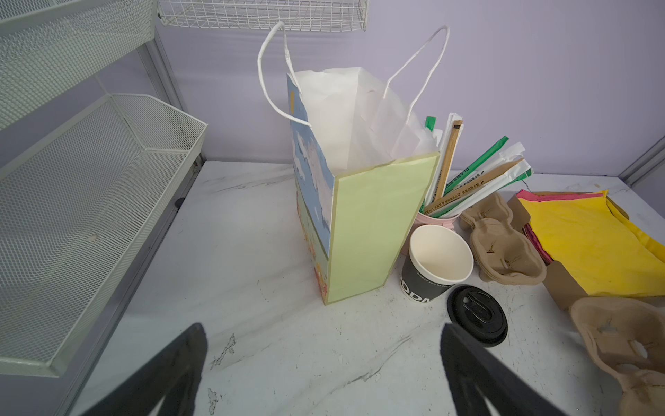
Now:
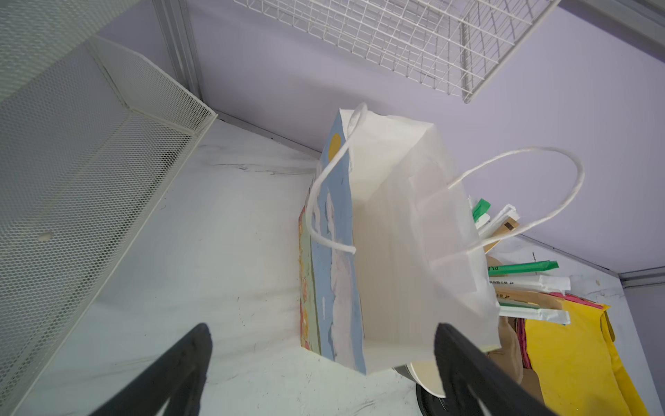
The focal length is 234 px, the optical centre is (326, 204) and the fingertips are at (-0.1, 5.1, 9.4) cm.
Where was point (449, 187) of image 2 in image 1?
[383, 97]
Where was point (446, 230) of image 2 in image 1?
[391, 124]
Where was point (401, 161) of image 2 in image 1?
[354, 111]
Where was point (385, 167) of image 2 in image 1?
[347, 124]
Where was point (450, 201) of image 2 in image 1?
[387, 104]
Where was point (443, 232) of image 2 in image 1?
[390, 127]
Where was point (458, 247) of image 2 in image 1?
[400, 126]
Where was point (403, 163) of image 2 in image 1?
[356, 110]
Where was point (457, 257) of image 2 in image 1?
[403, 132]
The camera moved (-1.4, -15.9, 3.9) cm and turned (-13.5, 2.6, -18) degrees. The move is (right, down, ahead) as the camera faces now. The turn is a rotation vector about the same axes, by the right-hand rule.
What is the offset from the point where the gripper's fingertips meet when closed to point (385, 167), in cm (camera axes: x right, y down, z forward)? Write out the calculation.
Match in image 1: (347, 124)
Lens distortion: small
Corrected for the turn = (347, 124) rotated by (13.5, -2.6, 18) degrees = (374, 68)
Disparity in y = 68 - 167 = -99 px
Pixels from centre = 68 - 204 = -136 px
Depth = (focal length * move down - pixels from centre * move ahead) / disparity = (234 * (-15.9) - (-136) * 3.9) / (-99) = (-3720.6 - (-530.4)) / (-99) = -3190.2 / (-99) = 32.2 cm
Right of the camera: about 8.2 cm
Down from the camera: about -4.8 cm
Offset = (right, down, depth) - fingertips = (8.2, -4.8, 32.2) - (-0.1, 5.1, 9.4) = (8.3, -9.9, 22.8) cm
Between the fingers? no
